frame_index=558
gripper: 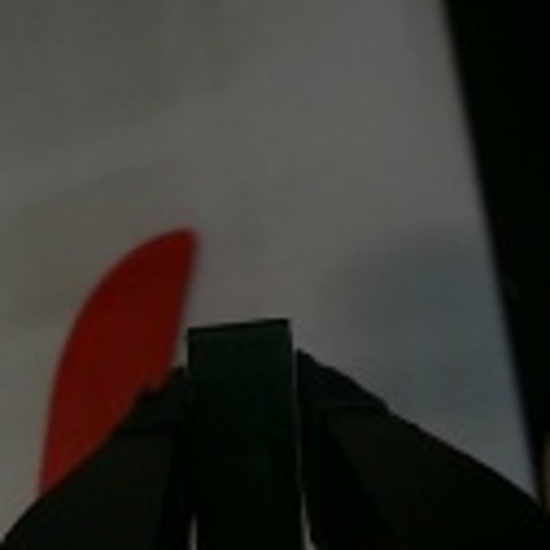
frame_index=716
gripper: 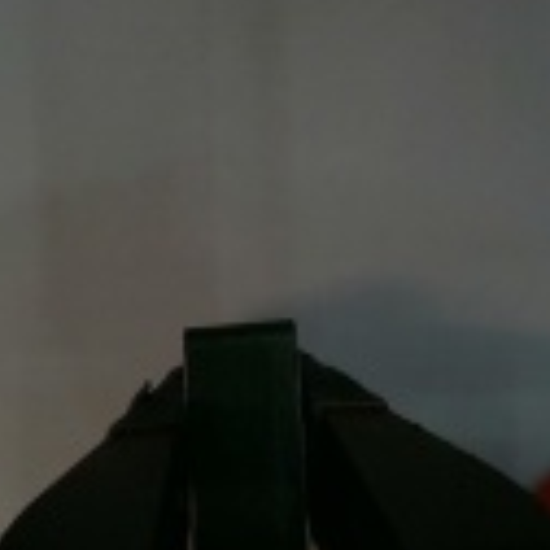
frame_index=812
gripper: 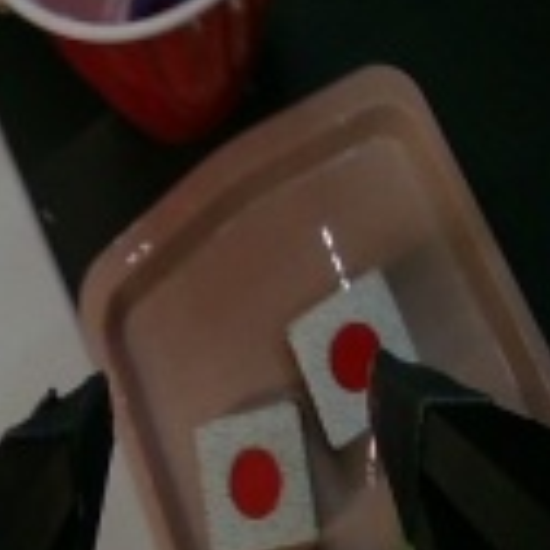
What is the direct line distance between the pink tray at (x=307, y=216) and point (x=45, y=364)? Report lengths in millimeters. 111
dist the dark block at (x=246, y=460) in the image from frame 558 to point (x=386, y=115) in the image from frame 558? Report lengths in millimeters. 123
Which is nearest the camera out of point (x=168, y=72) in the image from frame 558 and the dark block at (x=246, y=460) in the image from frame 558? dark block at (x=246, y=460) in the image from frame 558
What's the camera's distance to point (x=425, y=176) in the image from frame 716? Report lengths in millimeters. 164
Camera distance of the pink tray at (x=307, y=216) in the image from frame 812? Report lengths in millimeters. 267
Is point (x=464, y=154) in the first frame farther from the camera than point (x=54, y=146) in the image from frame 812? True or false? False
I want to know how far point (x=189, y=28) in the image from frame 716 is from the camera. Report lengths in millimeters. 174
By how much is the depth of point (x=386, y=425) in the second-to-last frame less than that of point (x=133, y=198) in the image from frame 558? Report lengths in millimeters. 114
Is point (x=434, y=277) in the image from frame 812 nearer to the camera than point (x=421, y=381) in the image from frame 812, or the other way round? point (x=421, y=381) in the image from frame 812
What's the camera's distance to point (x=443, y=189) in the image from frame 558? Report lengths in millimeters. 213
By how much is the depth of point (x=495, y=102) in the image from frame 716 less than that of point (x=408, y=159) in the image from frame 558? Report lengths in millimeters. 52
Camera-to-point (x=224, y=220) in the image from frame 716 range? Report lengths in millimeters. 171
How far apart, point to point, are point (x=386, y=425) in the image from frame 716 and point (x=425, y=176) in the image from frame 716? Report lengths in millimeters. 68
